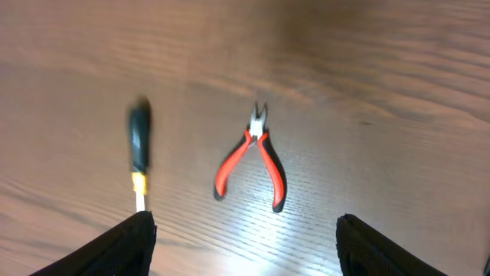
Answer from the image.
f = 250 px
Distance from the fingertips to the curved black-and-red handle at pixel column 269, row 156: 6.3 inches.
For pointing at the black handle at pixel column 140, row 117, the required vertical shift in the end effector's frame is down.
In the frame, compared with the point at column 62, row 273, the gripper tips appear higher.
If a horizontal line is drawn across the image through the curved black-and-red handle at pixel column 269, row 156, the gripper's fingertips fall below it.
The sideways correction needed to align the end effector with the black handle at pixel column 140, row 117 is 4.6 inches to the left.
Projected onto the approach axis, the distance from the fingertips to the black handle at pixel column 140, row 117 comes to 7.2 inches.
